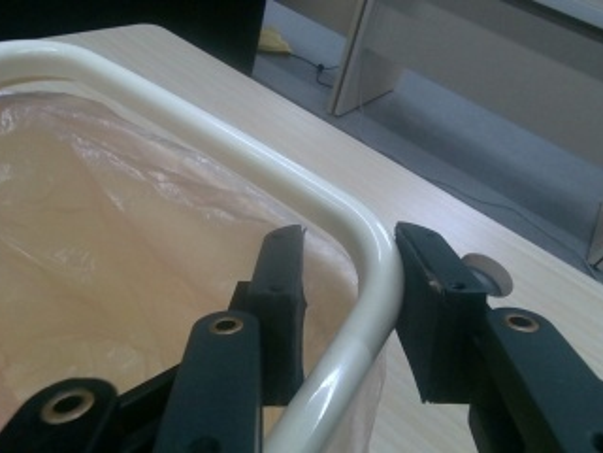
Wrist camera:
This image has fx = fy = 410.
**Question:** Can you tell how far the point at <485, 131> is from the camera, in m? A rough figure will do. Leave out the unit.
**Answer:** 2.13

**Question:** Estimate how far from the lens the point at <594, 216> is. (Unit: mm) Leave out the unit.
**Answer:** 1777

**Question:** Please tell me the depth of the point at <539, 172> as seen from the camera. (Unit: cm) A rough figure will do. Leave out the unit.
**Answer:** 195

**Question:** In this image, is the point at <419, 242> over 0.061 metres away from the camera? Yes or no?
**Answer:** yes

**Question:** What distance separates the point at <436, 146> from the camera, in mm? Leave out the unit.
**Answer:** 1905

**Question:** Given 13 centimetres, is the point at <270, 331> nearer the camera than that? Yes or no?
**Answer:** yes

